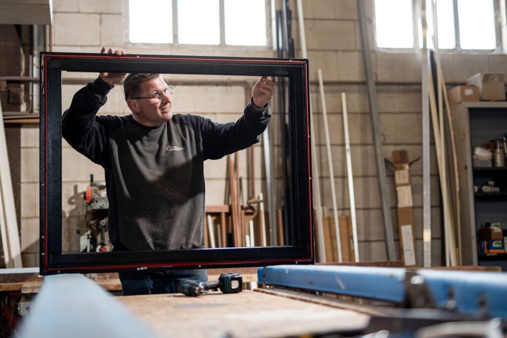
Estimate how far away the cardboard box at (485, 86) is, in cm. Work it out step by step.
Opposite edges: (466, 84), (504, 84)
Real span ≈ 32.9 cm
Span in pixels = 504 − 466 = 38 px
Focal length ≈ 540 px
Distance from the camera = focal length × real span / span in pixels = 540 × 32.9 / 38 = 467.5 cm
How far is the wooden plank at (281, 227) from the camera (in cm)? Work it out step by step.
Opposite edges: (279, 208), (281, 245)
Real span ≈ 30.6 cm
Span in pixels = √((281 − 279)² + (245 − 208)²) = 37 px
Distance from the camera = focal length × real span / span in pixels = 540 × 30.6 / 37 = 446.6 cm
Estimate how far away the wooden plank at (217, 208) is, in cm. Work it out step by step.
Opposite edges: (204, 209), (230, 208)
Real span ≈ 21.2 cm
Span in pixels = √((230 − 204)² + (209 − 208)²) = 26 px
Distance from the camera = focal length × real span / span in pixels = 540 × 21.2 / 26 = 440.3 cm
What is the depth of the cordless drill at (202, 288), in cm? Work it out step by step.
Opposite edges: (177, 287), (242, 282)
Real span ≈ 20.3 cm
Span in pixels = √((242 − 177)² + (287 − 282)²) = 65 px
Distance from the camera = focal length × real span / span in pixels = 540 × 20.3 / 65 = 168.6 cm
